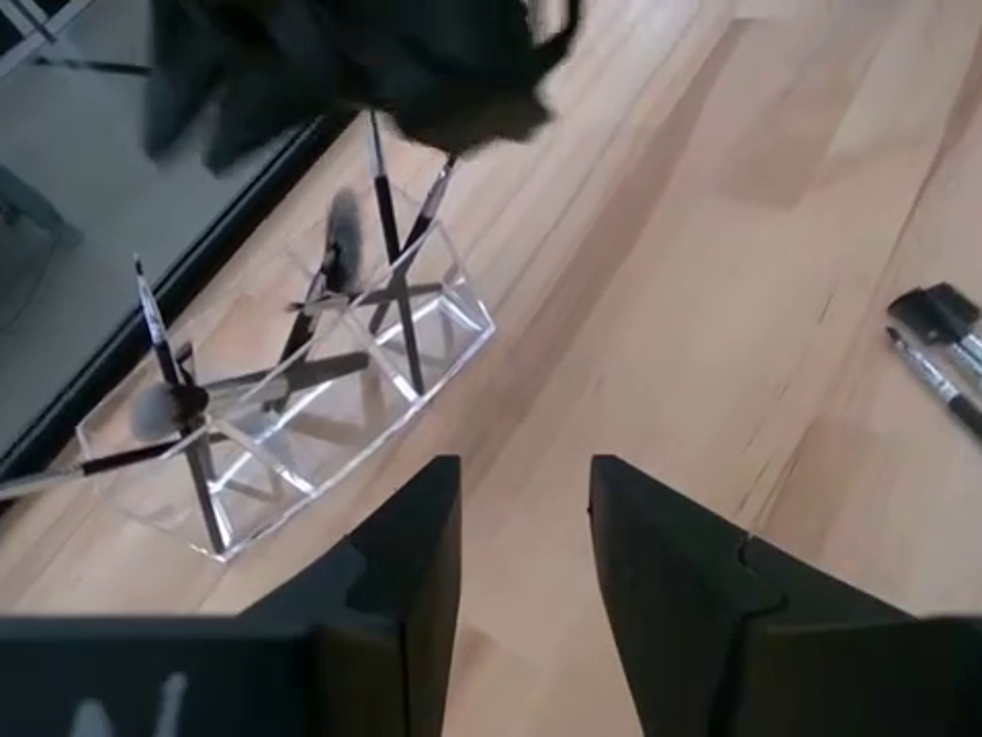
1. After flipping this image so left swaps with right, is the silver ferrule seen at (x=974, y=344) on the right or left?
left
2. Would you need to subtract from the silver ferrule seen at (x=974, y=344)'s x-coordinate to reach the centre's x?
yes
